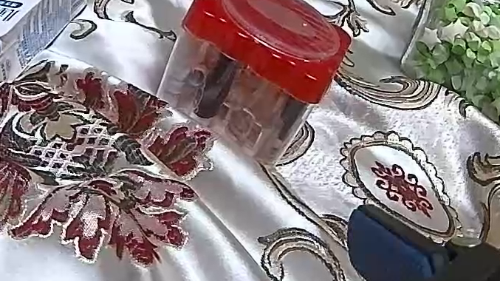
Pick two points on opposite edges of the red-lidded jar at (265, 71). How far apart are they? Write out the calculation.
Real size ≈ 7.9 cm
Opposite edges: (183, 18), (316, 104)
Size in pixels = √((316 − 183)² + (104 − 18)²) = 158 px
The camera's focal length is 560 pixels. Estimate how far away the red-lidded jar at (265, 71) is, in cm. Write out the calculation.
Depth = focal length × real size / size in pixels = 560 × 7.9 / 158 = 28.0 cm
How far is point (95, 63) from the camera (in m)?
0.33
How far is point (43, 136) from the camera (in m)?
0.26
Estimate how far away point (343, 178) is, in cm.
28.8
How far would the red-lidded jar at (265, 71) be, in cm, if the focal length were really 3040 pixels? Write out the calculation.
Depth = focal length × real size / size in pixels = 3040 × 7.9 / 158 = 152.0 cm
